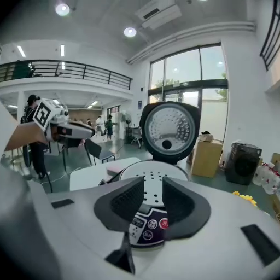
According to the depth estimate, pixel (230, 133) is 1.52 meters from the camera.
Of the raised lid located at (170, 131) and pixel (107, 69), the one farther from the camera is pixel (107, 69).
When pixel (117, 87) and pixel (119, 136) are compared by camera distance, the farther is pixel (119, 136).
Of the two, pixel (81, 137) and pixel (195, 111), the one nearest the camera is pixel (81, 137).
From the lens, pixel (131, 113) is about 4.78 meters away.
